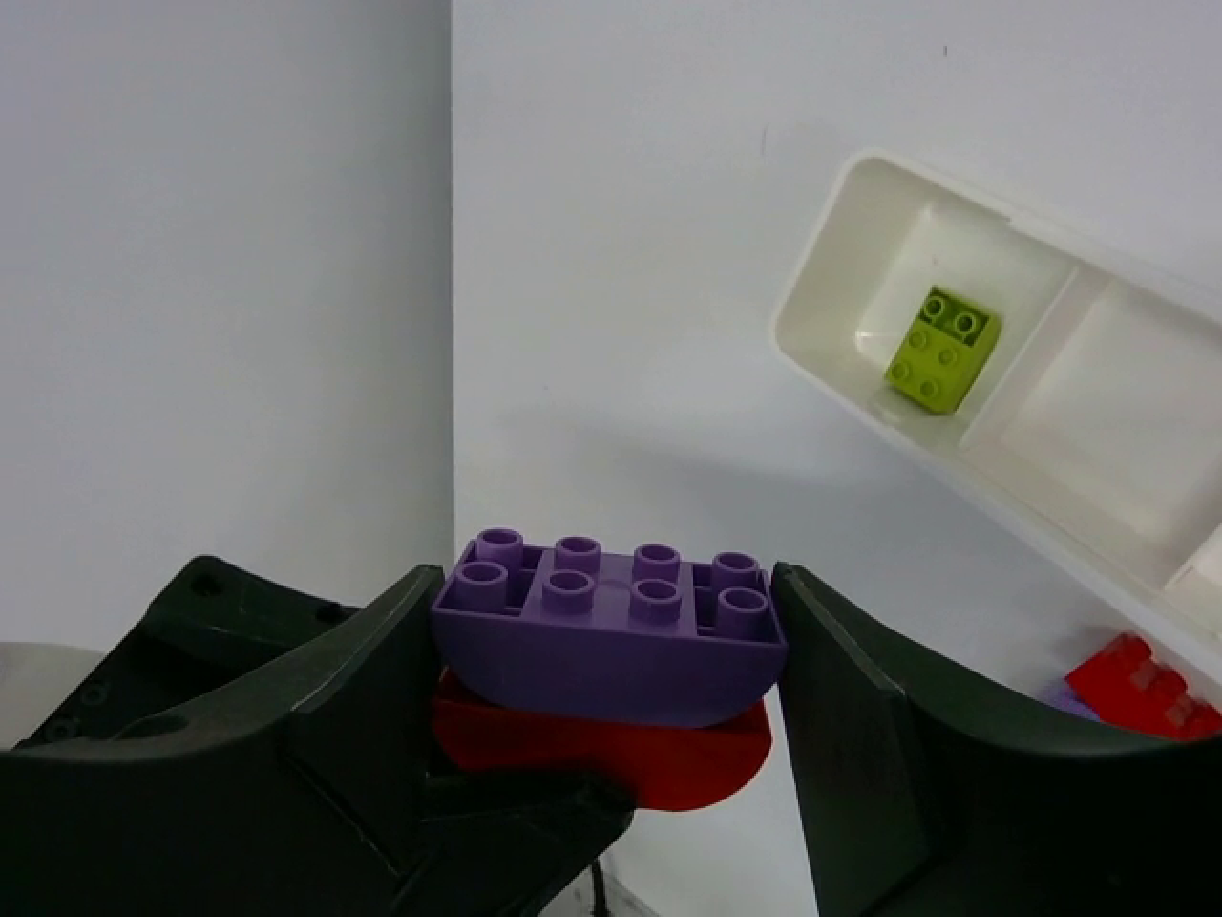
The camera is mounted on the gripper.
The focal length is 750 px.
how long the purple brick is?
roughly 5.9 centimeters
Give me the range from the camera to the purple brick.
roughly 12.6 centimeters
